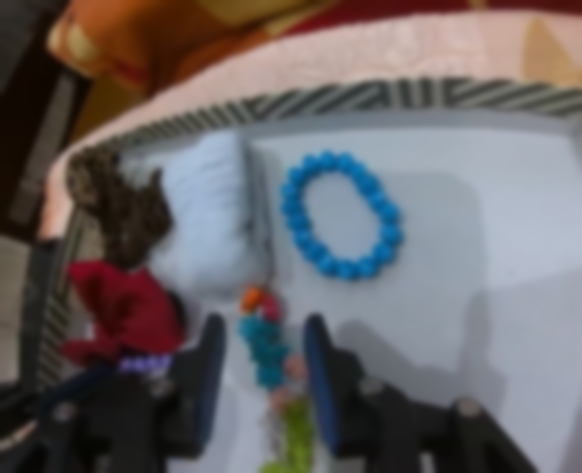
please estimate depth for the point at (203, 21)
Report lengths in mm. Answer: 175 millimeters
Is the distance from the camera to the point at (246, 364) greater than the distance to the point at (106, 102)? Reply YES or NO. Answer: NO
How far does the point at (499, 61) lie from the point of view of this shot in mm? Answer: 130 millimeters
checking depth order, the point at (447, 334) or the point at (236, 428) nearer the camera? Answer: the point at (447, 334)
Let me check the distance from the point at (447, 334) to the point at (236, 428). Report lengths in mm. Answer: 112 millimeters
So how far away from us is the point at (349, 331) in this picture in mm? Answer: 141 millimeters
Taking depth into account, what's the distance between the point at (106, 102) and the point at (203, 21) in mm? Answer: 231 millimeters
